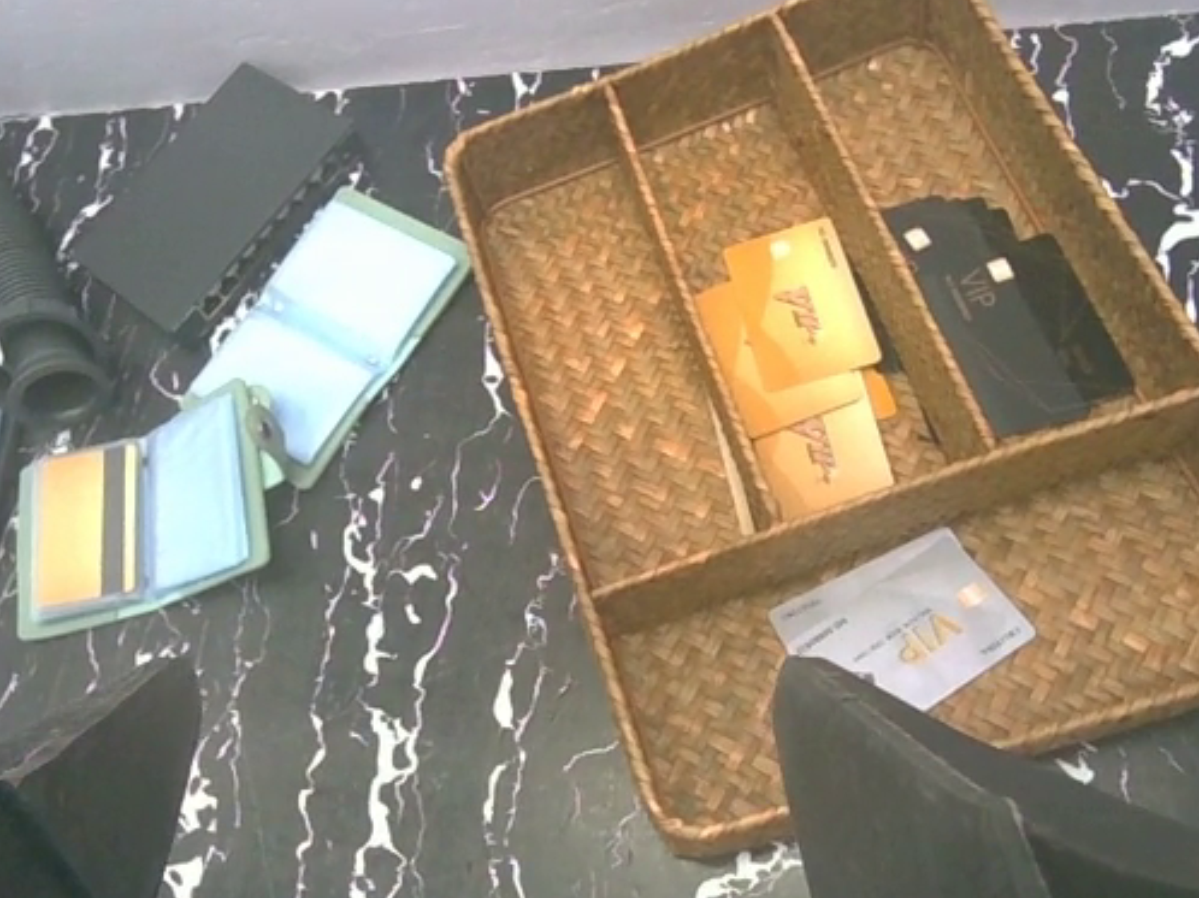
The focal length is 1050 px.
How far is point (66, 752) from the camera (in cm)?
10.5
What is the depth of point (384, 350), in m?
0.552
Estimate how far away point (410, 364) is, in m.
0.552
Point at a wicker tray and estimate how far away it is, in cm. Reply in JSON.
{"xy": [569, 191], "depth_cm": 55.3}
